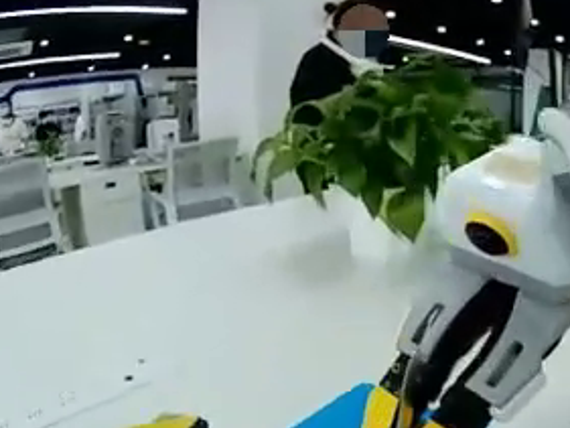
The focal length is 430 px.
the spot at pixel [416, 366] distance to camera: 200mm
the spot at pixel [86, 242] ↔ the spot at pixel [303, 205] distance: 1834mm
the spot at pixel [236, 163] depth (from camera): 2863mm
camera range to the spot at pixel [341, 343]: 450mm
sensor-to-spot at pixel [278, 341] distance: 470mm
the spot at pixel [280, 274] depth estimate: 680mm
